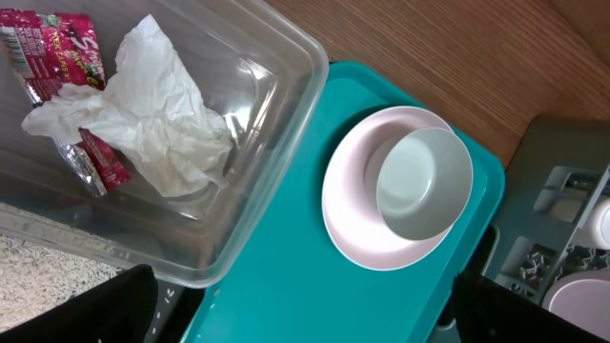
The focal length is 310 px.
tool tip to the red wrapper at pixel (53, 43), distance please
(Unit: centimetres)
approximately 25.4 cm

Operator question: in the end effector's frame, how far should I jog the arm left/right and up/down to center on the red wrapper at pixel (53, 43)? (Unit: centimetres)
left 18.2 cm and up 5.9 cm

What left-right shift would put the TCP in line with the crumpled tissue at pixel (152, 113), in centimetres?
left 12.0 cm

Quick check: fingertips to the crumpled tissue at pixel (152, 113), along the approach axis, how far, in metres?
approximately 0.167 m

